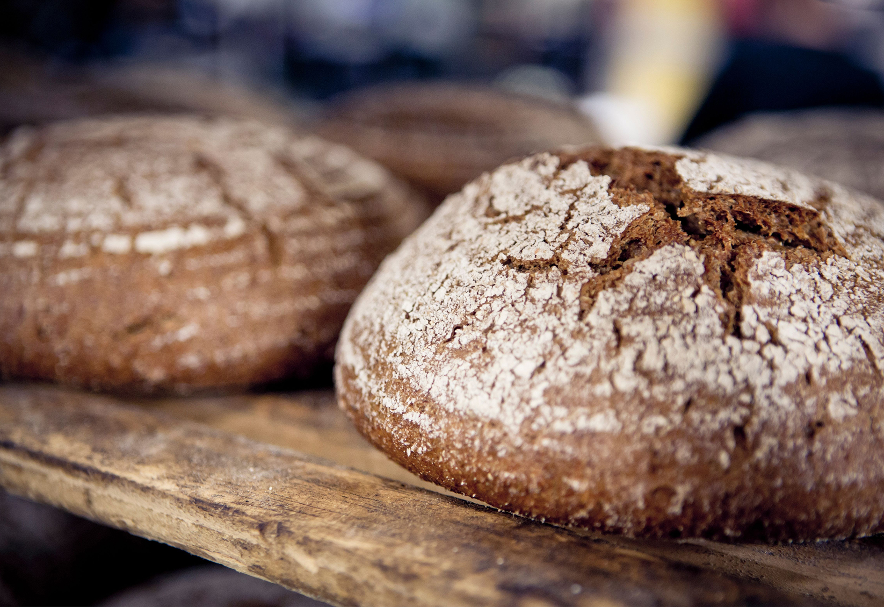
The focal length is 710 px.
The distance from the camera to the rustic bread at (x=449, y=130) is 54.8 cm.
